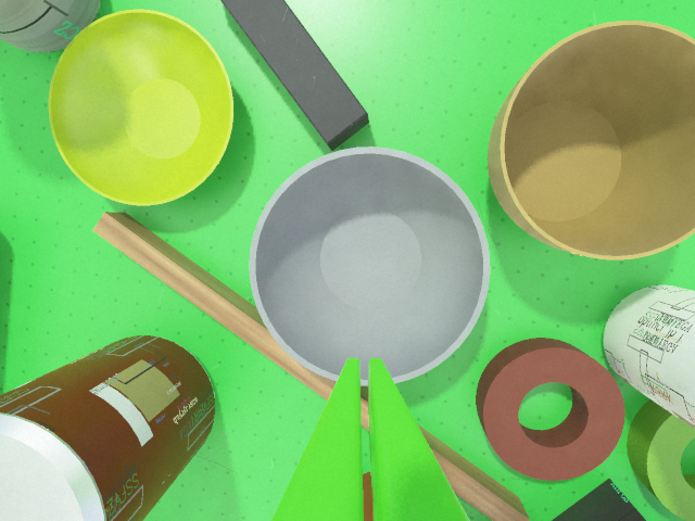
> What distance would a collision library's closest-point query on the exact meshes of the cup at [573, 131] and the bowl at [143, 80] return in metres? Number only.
0.114
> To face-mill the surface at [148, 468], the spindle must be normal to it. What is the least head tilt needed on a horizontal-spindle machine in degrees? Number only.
0
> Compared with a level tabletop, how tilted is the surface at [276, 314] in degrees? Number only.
81
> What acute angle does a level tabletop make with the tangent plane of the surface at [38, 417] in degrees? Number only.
90
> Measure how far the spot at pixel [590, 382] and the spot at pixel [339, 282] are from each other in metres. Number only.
0.128
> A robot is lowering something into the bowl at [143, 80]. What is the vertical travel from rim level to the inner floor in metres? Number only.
0.023
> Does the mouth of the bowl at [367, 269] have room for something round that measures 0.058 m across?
Yes
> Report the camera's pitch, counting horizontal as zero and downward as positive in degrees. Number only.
83
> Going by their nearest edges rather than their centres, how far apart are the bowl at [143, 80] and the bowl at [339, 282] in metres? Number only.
0.036
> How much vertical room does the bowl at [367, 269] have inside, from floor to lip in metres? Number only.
0.043
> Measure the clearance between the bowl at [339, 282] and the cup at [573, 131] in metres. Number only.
0.011
